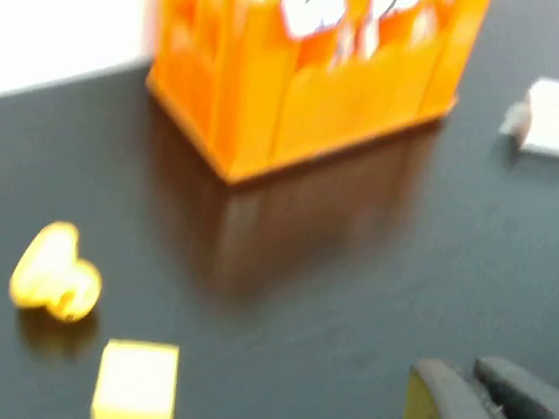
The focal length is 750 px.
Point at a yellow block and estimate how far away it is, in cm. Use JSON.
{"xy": [135, 383], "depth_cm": 36.8}
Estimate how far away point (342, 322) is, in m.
0.45
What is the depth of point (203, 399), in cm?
40.7
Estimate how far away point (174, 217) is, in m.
0.51
